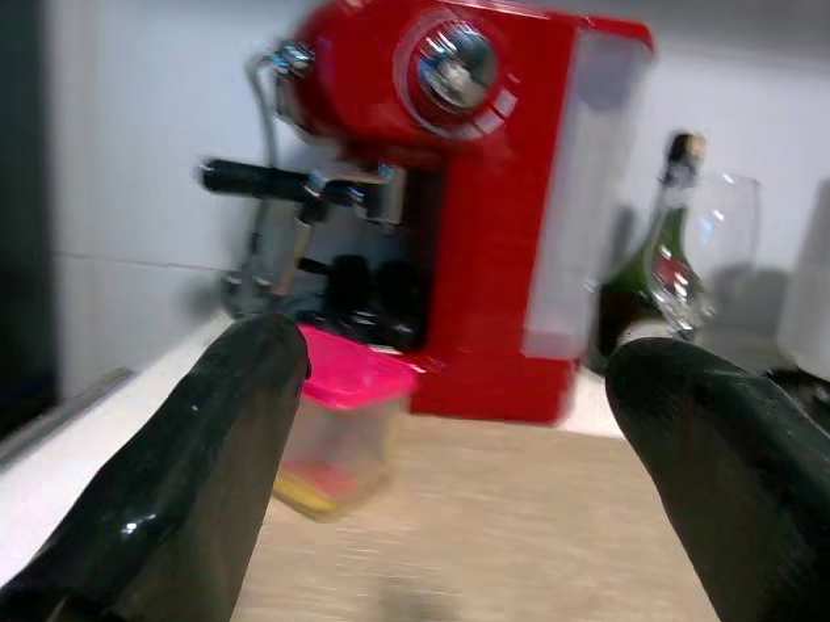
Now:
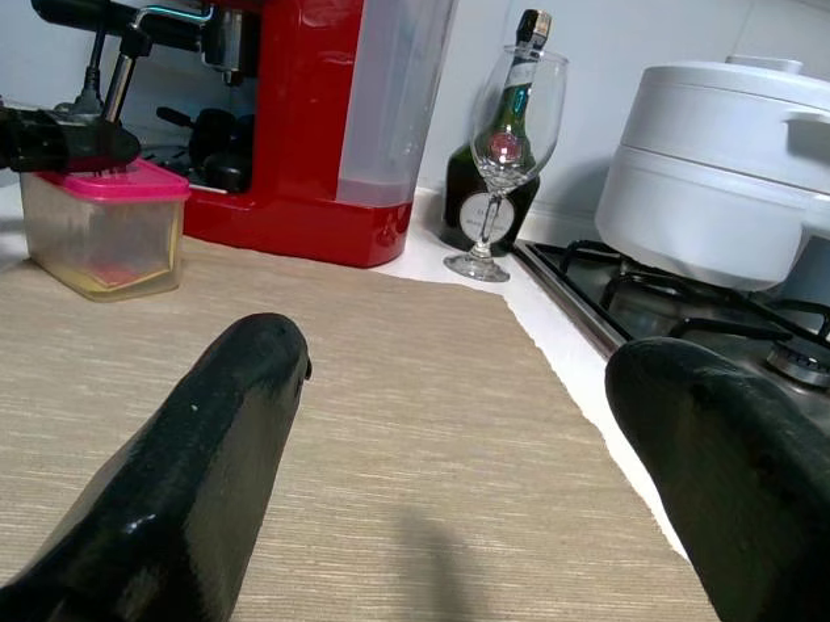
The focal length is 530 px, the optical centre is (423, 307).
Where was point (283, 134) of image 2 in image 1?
[465, 290]
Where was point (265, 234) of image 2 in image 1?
[445, 396]
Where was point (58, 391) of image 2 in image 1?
out of view
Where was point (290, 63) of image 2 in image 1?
[476, 217]
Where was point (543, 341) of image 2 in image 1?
hidden
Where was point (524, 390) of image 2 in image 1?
out of view
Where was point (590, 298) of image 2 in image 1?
hidden
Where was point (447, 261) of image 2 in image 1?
hidden
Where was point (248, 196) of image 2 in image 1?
[424, 355]
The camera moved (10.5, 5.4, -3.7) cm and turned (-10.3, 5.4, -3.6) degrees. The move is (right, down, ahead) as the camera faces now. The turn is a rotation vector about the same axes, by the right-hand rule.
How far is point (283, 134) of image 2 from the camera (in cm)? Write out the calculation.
Match in image 1: (465, 290)
Lens distortion: small
Without the rotation = (465, 290) rotated by (10.3, -5.4, 3.6) degrees = (419, 194)
Shift in x = 419 - 283 = 136 px
Pixels from centre = 419 - 423 = -4 px
Depth = (focal length × move right - pixels from centre × move ahead) / shift = (530 × 10.5 - (-4) × (-3.7)) / 136 = (5565 - 14.8) / 136 = 5550.2 / 136 = 40.8 cm
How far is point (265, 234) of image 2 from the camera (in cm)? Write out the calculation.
Match in image 1: (445, 396)
Lens distortion: small
Without the rotation = (445, 396) rotated by (10.3, -5.4, 3.6) degrees = (392, 300)
Shift in x = 392 - 265 = 127 px
Pixels from centre = 392 - 423 = -31 px
Depth = (focal length × move right - pixels from centre × move ahead) / shift = (530 × 10.5 - (-31) × (-3.7)) / 127 = (5565 - 114.7) / 127 = 5450.3 / 127 = 42.9 cm
